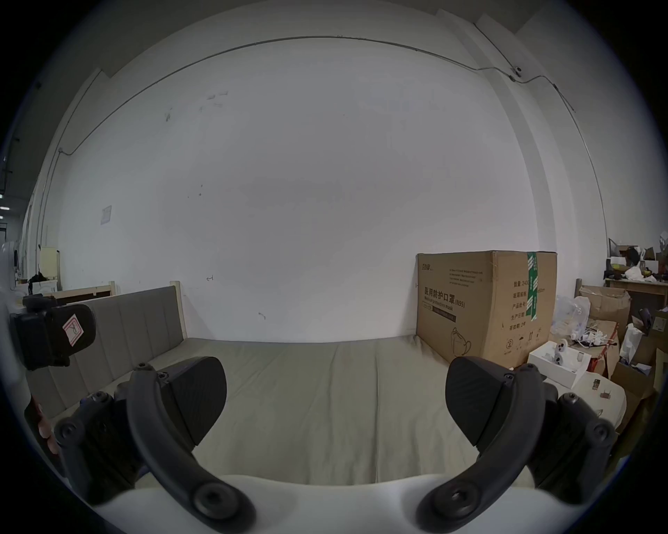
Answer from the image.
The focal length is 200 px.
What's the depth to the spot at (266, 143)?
Approx. 105.0 cm.
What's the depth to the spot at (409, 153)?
Approx. 108.4 cm.
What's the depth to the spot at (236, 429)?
Approx. 39.1 cm.
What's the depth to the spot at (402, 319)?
Approx. 112.4 cm.
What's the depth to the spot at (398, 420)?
Approx. 43.9 cm.
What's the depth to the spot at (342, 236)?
Approx. 109.3 cm.
